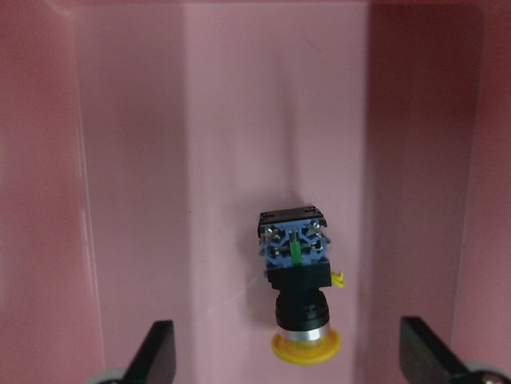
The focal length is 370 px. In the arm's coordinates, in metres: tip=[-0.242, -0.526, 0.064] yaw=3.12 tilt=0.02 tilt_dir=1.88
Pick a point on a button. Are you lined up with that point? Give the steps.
Button: pixel (295, 281)
Going straight down, the gripper lands at: (280, 296)
Gap right in the image ≈ 0.007 m
Gap up in the image ≈ 0.009 m
Image right, in the arm's axes = (cos(yaw), sin(yaw)) = (cos(3.12), sin(3.12)) = (-1.000, 0.022)
Image up, in the arm's axes = (-sin(yaw), cos(yaw)) = (-0.022, -1.000)
Move = gap right * image right + gap up * image up = 0.007 * (-1.000, 0.022) + 0.009 * (-0.022, -1.000) = (-0.007, -0.009) m
Target = tip + move = (-0.242, -0.526) + (-0.007, -0.009) = (-0.249, -0.535) m
Distance to move = sqrt((-0.007)^2 + (-0.009)^2) = 0.011 m
Lined up (within 0.02 m)? 0.011 < 0.02, so yes
